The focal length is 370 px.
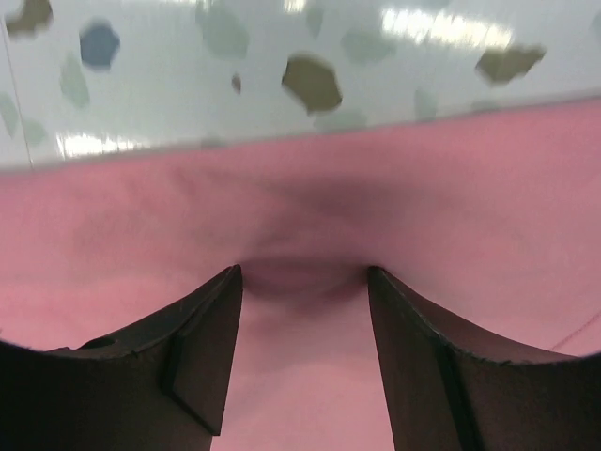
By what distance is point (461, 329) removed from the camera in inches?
3.31

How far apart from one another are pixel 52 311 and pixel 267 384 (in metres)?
0.107

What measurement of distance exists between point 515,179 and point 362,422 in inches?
5.60

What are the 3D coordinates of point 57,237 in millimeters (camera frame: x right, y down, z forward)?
(-103, 2, 151)

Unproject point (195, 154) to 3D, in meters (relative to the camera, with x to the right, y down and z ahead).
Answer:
(-0.040, -0.027, 0.131)

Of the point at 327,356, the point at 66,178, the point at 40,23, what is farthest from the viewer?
the point at 327,356

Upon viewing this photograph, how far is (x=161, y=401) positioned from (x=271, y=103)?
3.64 inches

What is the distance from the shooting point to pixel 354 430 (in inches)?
7.76

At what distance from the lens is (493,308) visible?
0.509 feet

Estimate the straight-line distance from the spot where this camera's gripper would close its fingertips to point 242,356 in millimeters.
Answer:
58

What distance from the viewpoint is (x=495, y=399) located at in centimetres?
5.3

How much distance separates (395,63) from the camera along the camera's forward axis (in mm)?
114

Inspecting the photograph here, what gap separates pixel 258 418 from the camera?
197mm

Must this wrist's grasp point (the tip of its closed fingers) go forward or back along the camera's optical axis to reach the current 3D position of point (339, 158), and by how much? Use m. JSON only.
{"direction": "back", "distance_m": 0.020}

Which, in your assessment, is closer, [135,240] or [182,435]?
[182,435]

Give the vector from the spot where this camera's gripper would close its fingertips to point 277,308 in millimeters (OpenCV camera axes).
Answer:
(-12, 16, 12)

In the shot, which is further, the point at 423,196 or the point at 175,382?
the point at 423,196

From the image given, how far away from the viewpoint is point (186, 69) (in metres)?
0.118

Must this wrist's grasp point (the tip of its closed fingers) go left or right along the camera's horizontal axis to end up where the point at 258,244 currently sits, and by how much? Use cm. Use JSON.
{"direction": "left", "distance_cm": 1.8}

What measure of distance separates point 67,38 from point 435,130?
0.401ft

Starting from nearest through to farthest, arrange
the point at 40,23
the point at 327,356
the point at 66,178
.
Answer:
the point at 40,23
the point at 66,178
the point at 327,356

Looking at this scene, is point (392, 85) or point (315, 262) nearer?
point (392, 85)

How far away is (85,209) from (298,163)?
86 millimetres

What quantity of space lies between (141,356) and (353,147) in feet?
0.305

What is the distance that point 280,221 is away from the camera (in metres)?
0.142

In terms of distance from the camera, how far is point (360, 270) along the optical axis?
15.0 cm

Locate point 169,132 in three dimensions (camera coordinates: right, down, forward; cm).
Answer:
(-4.8, -3.4, 12.8)
